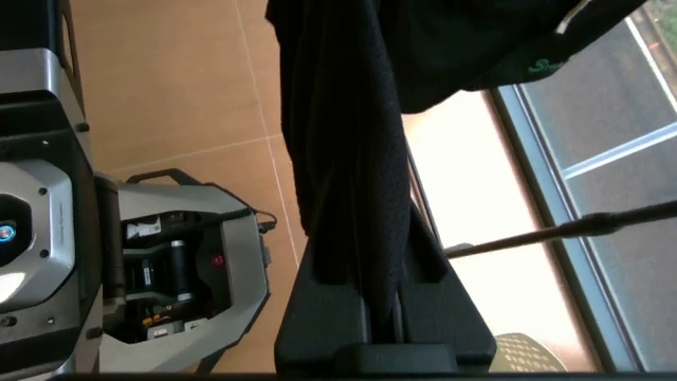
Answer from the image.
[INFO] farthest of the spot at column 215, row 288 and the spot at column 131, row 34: spot at column 131, row 34
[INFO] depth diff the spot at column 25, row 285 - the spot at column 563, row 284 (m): -0.98
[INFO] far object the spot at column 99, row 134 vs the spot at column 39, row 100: spot at column 99, row 134
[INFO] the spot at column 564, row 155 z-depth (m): 1.33
